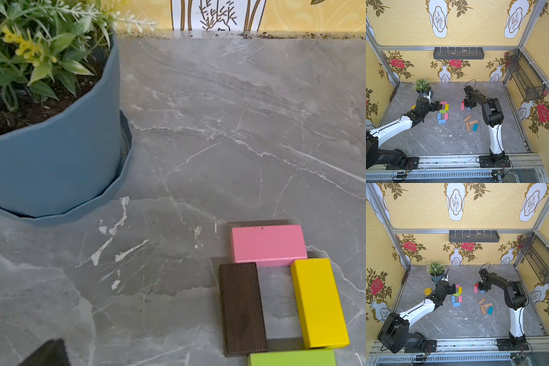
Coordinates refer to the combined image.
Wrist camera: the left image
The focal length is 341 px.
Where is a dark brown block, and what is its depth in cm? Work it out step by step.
Position in the image: (242, 311)
Edges: (220, 310), (262, 306)
Size in the image = sqrt((262 - 220)^2 + (310 - 306)^2) = 42 px
Real size ≈ 3.0 cm
Depth = focal length * real size / size in the image = 341 * 3.0 / 42 = 24.4 cm
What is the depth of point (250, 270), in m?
0.264
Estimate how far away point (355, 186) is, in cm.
33.7
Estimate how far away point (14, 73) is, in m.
0.181
